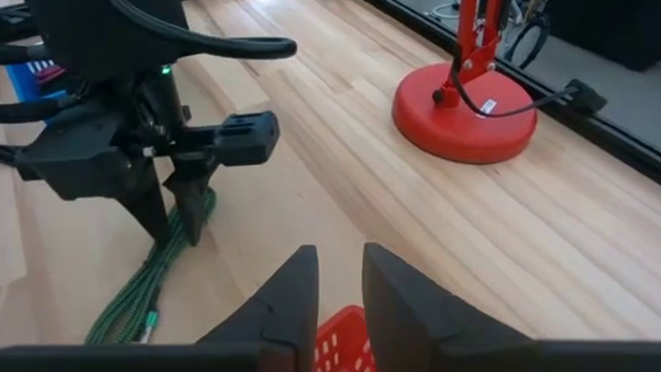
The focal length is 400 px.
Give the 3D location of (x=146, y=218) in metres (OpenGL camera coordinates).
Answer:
(-0.142, -0.025, -0.300)

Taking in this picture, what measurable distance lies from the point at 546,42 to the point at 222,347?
2739 millimetres

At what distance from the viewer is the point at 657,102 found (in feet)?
6.48

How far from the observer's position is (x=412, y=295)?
0.08m

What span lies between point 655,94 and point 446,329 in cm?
252.3

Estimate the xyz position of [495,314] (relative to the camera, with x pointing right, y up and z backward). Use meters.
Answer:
(0.121, -0.095, -0.301)

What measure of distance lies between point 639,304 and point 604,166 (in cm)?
15.3

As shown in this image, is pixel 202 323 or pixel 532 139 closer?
pixel 202 323

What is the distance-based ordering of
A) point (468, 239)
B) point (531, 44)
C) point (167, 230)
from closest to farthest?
point (167, 230)
point (468, 239)
point (531, 44)

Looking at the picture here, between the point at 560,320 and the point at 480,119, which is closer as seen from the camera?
the point at 560,320

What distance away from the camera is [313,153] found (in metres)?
0.41

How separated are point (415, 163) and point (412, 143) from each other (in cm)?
3.0

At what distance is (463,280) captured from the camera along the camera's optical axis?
31.9 centimetres

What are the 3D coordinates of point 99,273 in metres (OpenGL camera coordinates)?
(-0.182, -0.069, -0.303)

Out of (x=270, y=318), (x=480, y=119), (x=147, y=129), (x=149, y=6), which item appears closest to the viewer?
(x=270, y=318)

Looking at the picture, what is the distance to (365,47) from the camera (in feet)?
1.81

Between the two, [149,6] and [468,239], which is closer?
[149,6]

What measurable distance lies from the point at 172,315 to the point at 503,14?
1.217 feet

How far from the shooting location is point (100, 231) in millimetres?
330

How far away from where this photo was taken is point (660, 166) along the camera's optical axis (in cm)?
39.7

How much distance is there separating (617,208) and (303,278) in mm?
397

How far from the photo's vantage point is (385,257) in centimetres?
9.7

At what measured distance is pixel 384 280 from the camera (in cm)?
8.4
